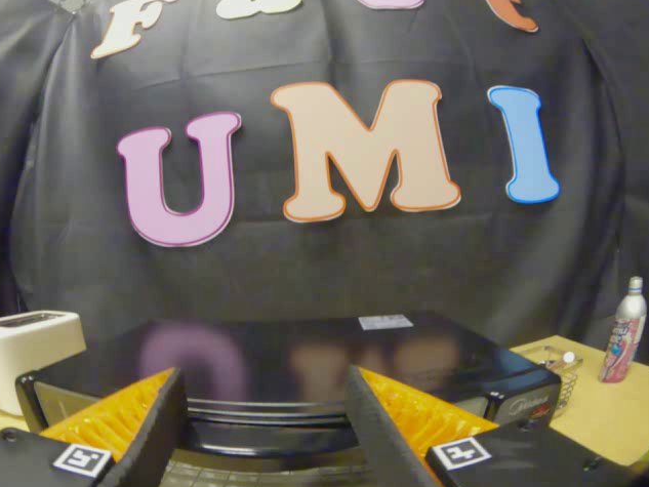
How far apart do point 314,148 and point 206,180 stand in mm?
235

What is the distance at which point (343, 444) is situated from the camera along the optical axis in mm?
134

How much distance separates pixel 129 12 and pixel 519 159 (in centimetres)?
118.8

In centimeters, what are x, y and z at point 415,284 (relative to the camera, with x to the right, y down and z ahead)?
(18.4, 9.2, 64.9)

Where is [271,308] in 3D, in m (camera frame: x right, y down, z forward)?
(-0.105, 0.149, 0.657)

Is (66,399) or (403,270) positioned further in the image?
(403,270)

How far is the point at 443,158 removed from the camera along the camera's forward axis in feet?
2.102

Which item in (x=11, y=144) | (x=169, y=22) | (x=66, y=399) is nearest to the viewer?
(x=66, y=399)

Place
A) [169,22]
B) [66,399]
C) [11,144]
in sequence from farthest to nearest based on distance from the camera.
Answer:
[169,22]
[11,144]
[66,399]

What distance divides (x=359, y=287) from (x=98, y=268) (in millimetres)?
596

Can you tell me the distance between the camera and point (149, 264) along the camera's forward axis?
0.665m

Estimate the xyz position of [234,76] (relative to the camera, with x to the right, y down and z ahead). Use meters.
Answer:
(-0.189, -0.436, 0.652)

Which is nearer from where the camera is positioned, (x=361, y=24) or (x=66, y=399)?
(x=66, y=399)

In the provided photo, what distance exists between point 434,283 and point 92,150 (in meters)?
0.867

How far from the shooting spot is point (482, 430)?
0.087 meters

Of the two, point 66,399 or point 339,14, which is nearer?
point 66,399

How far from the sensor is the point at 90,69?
65.7 cm

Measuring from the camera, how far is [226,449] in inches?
4.88

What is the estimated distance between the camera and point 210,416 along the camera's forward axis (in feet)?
0.480

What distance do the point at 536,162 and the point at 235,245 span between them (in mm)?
709

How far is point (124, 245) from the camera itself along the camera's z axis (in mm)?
664

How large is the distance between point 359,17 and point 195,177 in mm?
612

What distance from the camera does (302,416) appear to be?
0.149m
